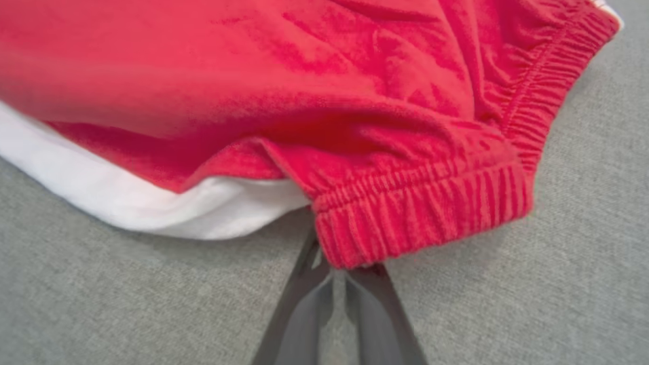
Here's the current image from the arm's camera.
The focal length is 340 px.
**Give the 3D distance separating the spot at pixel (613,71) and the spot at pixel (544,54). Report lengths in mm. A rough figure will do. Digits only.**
67

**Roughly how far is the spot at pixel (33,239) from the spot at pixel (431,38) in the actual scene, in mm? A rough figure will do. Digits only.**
157

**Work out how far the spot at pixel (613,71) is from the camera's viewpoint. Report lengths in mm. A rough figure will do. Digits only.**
160

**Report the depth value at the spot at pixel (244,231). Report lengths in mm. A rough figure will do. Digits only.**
105

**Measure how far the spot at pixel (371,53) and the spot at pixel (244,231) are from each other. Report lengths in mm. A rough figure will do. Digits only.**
77

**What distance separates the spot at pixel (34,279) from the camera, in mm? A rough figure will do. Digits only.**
106

